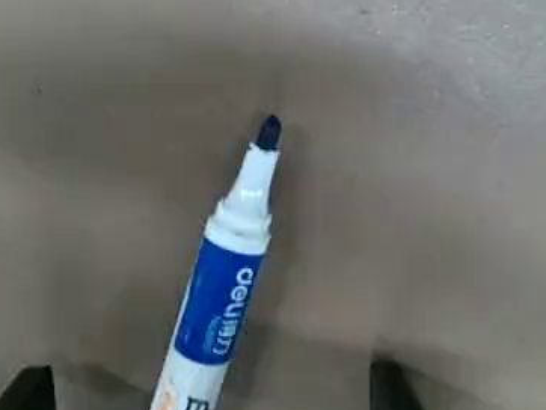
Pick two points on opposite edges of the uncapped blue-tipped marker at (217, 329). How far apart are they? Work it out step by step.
True size ≈ 1.5 cm
Edges: (177, 317), (239, 336)
Apparent size = √((239 - 177)² + (336 - 317)²) = 65 px
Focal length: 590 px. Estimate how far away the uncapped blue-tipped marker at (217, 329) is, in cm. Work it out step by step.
Depth = focal length × true size / apparent size = 590 × 1.5 / 65 = 13.6 cm
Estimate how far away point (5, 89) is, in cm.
14.0
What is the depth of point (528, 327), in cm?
13.7
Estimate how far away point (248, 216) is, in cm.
13.3
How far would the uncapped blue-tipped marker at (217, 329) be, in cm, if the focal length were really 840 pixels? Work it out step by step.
Depth = focal length × true size / apparent size = 840 × 1.5 / 65 = 19.4 cm
